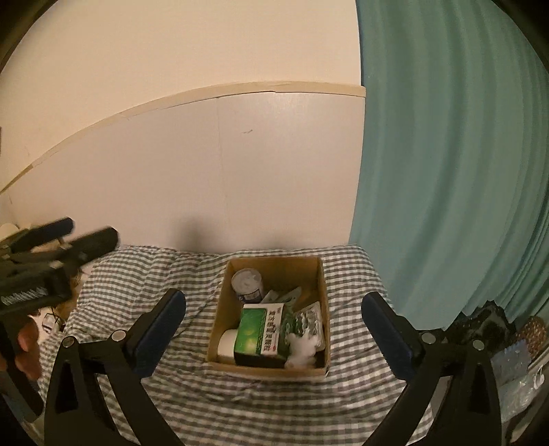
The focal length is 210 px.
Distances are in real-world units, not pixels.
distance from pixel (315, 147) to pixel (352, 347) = 41.9 centimetres.
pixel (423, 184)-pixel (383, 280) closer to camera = Pixel (423, 184).
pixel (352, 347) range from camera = 33.6 centimetres.
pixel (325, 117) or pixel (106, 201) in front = Pixel (325, 117).
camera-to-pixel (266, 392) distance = 28.5 centimetres.
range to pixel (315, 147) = 43.9 centimetres.
